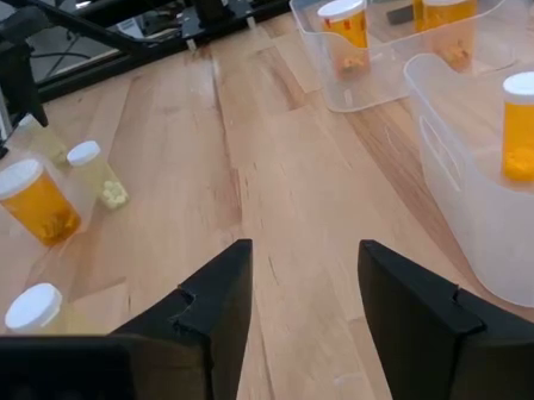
Input: A robot ignoring depth compares the image sizes of the white cap at pixel (33, 310) and the small pale bottle at pixel (92, 169). Would it underestimate or overestimate the true size of the white cap at pixel (33, 310) relative to the small pale bottle at pixel (92, 169)?
Output: overestimate
Input: If the robot turned its wrist camera as little as possible so that the white cap at pixel (33, 310) just slipped out of view, would it turn right or left?
Output: right
Input: Scanning this photo from top to bottom, which do you reach first, the white cap at pixel (33, 310) or the small pale bottle at pixel (92, 169)?
Output: the small pale bottle
Input: With equal real widths, which would appear narrower in the image: the white cap at pixel (33, 310) or the small pale bottle at pixel (92, 169)?
Output: the small pale bottle
